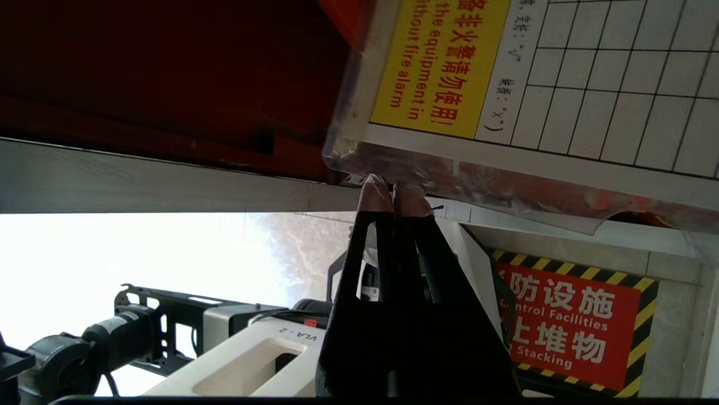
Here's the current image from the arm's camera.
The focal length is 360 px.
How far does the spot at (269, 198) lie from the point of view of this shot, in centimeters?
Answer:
22.6
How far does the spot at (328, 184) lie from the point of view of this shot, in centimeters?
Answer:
29.5
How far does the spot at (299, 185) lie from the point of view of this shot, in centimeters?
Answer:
25.5
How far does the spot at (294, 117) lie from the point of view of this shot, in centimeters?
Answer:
26.2
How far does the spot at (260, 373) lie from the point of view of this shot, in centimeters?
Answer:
51.5
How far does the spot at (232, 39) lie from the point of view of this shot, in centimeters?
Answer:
20.3
